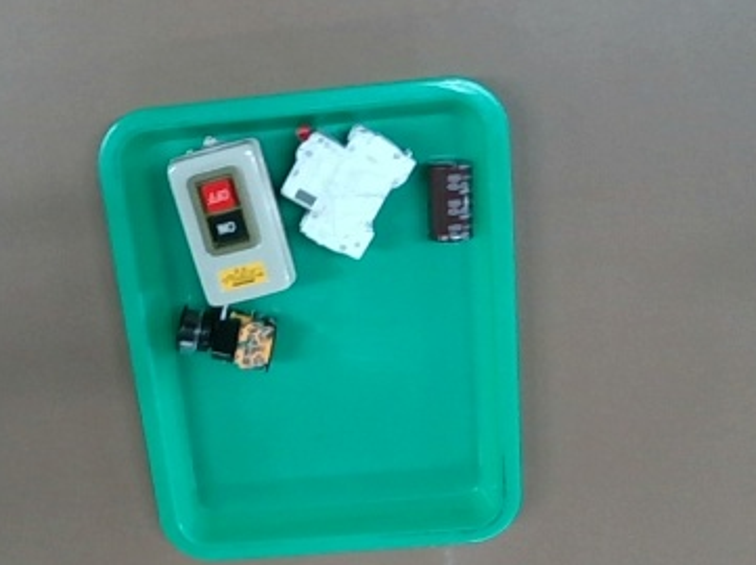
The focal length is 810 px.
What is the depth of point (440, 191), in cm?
52.4
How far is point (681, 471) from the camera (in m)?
0.60
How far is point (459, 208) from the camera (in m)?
0.52
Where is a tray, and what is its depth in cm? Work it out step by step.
Pixel: (373, 438)
Edge pixels: (298, 94), (341, 548)
Size in the image = √((341 - 298)² + (548 - 94)²) = 456 px
True size ≈ 32.8 cm
Depth = focal length × true size / size in the image = 810 × 32.8 / 456 = 58.3 cm
